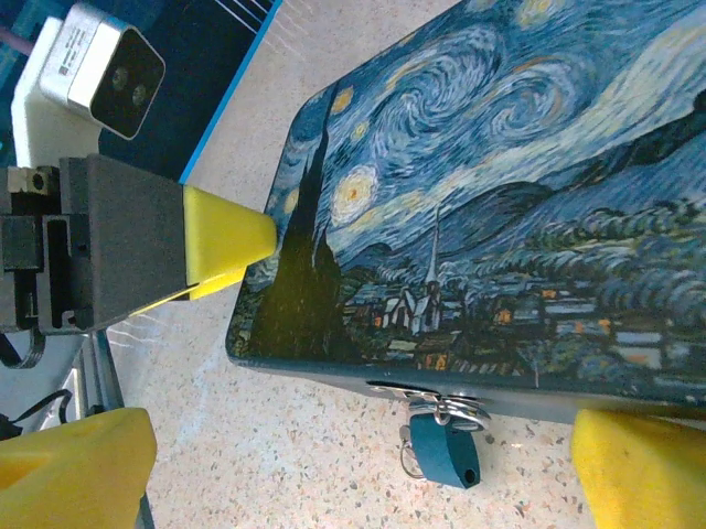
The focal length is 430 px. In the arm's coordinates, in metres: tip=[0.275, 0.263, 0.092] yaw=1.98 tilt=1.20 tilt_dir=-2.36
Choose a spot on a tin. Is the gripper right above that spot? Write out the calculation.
Tin: pixel (496, 198)
Spot straight below the gripper: (532, 473)
Gap right in the image ≈ 0.038 m (as if seen from straight overhead; perspective puts the point's pixel left of the landing spot)
Gap up in the image ≈ 0.047 m
Image right, in the arm's axes = (cos(yaw), sin(yaw)) = (cos(1.98), sin(1.98)) = (-0.398, 0.917)
Image up, in the arm's axes = (-sin(yaw), cos(yaw)) = (-0.917, -0.398)
Move = gap right × image right + gap up × image up = 0.038 × (-0.398, 0.917) + 0.047 × (-0.917, -0.398) = (-0.058, 0.016) m
Goal = tip + move = (0.275, 0.263) + (-0.058, 0.016) = (0.217, 0.279) m
Length of the move = √((-0.058)² + 0.016²) = 0.060 m
Lined up (within 0.02 m)? 0.060 ≥ 0.02, so no
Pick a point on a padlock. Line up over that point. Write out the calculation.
Padlock: pixel (441, 452)
Spot straight below the gripper: (532, 473)
Gap right in the image ≈ -0.015 m
Gap up in the image ≈ 0.005 m
Image right, in the arm's axes = (cos(yaw), sin(yaw)) = (cos(1.98), sin(1.98)) = (-0.398, 0.917)
Image up, in the arm's axes = (-sin(yaw), cos(yaw)) = (-0.917, -0.398)
Move = gap right × image right + gap up × image up = -0.015 × (-0.398, 0.917) + 0.005 × (-0.917, -0.398) = (0.001, -0.016) m
Goal = tip + move = (0.275, 0.263) + (0.001, -0.016) = (0.276, 0.247) m
Length of the move = √(0.001² + (-0.016)²) = 0.016 m
Lined up already (within 0.02 m)? 0.016 < 0.02, so yes
